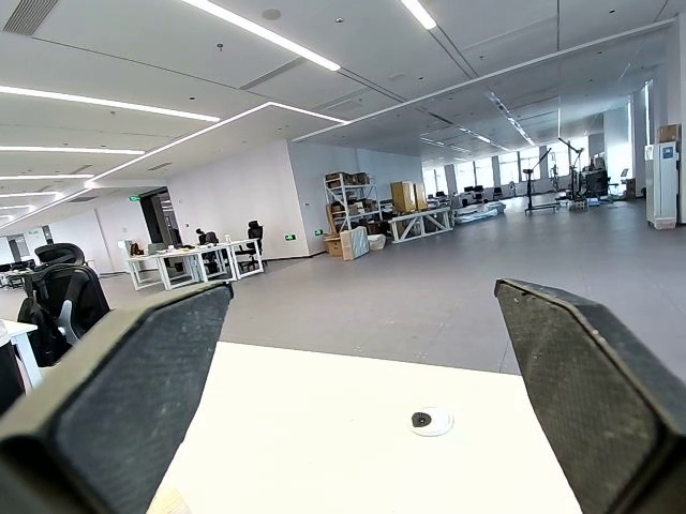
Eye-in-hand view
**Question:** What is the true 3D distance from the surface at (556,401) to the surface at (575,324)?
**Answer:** approximately 0.7 inches

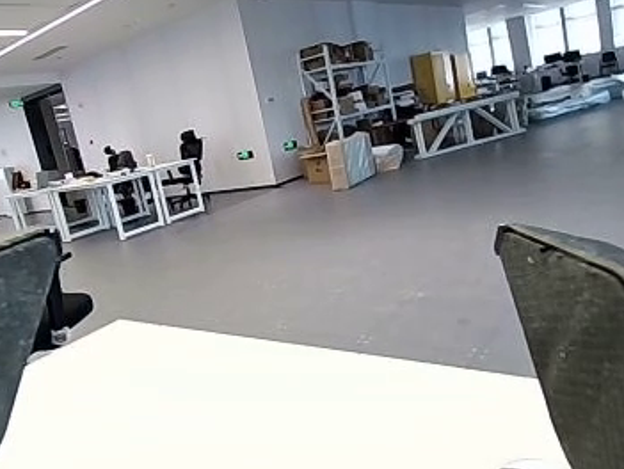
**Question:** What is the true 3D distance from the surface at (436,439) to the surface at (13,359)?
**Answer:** approximately 16.8 inches

